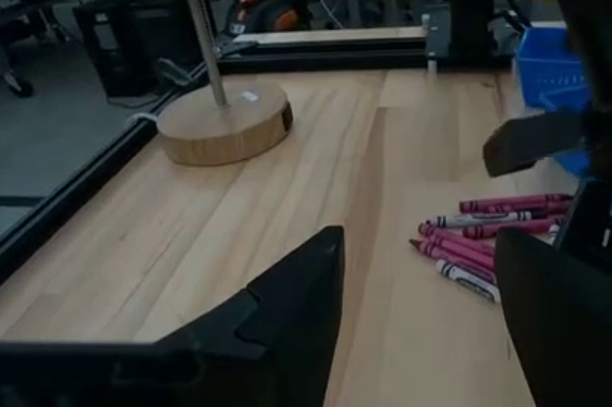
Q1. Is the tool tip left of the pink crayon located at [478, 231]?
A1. Yes.

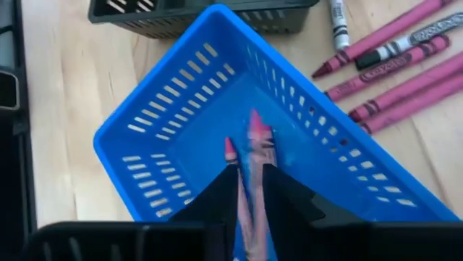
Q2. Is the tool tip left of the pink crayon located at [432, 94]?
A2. Yes.

